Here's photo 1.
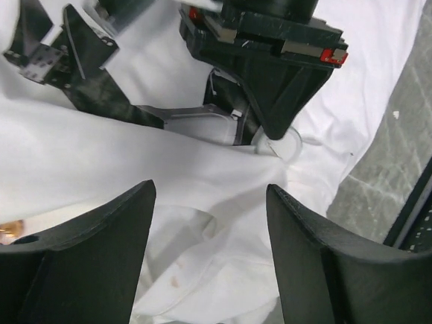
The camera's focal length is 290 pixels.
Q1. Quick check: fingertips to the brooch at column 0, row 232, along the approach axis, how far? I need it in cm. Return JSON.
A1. {"estimate_cm": 0.5}

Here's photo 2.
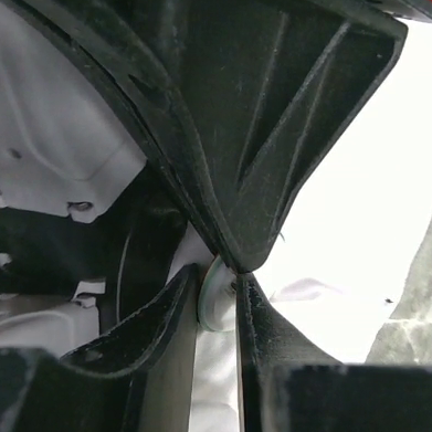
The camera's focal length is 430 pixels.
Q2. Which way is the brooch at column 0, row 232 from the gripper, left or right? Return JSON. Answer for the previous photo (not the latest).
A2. {"estimate": "left"}

